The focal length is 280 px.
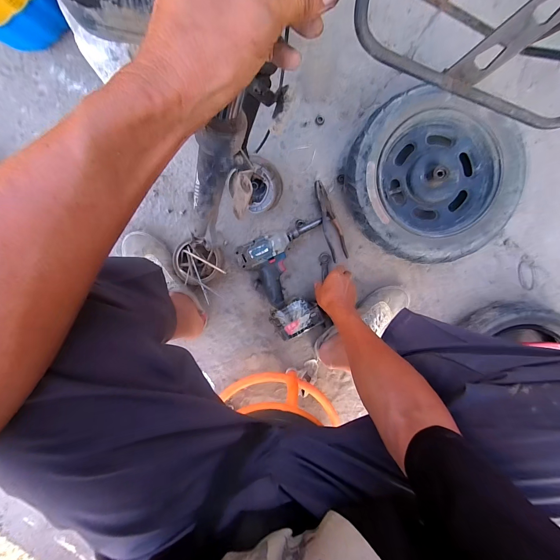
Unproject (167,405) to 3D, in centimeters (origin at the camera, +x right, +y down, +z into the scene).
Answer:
(-12.2, 13.6, 30.4)

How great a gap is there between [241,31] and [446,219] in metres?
0.639

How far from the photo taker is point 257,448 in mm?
387

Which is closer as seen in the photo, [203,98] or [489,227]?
[203,98]

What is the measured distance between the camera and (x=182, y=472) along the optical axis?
312mm

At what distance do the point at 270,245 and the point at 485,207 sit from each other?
1.605 feet

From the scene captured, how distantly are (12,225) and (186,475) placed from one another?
1.021ft

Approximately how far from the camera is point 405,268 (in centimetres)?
70.1

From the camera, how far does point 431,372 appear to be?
0.413 metres

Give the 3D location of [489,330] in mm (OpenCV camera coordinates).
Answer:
(496, 119, 649)

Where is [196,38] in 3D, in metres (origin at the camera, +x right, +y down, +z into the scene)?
(-0.044, -0.129, 0.146)

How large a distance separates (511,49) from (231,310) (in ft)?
2.071

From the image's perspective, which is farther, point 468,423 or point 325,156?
point 325,156

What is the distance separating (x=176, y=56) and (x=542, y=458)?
458 mm

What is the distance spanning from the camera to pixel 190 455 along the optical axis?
32.2 centimetres

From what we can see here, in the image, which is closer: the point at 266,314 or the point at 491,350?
the point at 491,350

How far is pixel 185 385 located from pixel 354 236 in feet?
1.708

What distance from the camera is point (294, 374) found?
0.652 meters

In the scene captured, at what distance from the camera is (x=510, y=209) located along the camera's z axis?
599 mm

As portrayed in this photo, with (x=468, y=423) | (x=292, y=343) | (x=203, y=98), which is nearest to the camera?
(x=203, y=98)

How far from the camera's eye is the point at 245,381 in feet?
2.139

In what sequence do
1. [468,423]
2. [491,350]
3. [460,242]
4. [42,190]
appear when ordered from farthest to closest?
[460,242] > [491,350] > [468,423] > [42,190]

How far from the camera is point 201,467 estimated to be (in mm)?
336
